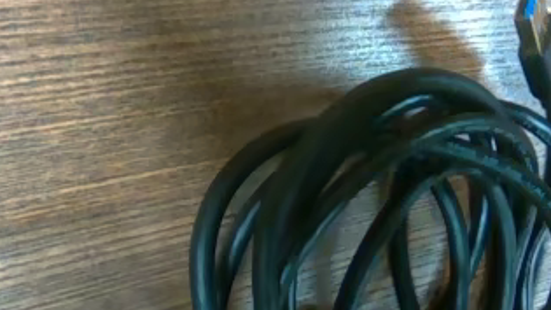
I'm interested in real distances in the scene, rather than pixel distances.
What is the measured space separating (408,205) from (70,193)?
0.08 metres

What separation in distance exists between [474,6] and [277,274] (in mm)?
105

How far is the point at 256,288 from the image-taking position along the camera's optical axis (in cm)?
11.8

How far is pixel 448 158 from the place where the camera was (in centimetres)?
14.4

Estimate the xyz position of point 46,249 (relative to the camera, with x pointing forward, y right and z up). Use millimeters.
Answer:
(125, -52, -21)

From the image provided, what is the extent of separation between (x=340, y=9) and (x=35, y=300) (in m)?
0.10

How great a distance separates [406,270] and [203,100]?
0.08m

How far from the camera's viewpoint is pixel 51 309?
127 millimetres

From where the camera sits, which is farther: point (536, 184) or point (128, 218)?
point (536, 184)

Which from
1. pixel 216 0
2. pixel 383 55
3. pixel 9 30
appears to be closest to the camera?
pixel 9 30

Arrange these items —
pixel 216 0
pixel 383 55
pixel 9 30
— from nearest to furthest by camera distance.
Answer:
1. pixel 9 30
2. pixel 216 0
3. pixel 383 55

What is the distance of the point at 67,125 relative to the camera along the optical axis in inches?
4.86

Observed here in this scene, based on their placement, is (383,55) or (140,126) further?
(383,55)

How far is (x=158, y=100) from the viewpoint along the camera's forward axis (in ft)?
0.43

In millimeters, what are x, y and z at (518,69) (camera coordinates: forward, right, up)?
(187, 76, 26)

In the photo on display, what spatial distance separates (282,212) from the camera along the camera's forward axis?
119 millimetres

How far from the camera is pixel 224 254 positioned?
0.14m

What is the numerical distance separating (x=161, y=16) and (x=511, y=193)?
0.368ft

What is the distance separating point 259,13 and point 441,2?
5.7 centimetres

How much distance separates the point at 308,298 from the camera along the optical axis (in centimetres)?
16.0

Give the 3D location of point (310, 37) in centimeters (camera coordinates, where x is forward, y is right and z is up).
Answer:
(14.9, 0.9, 3.0)

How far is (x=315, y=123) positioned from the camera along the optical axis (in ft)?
0.41
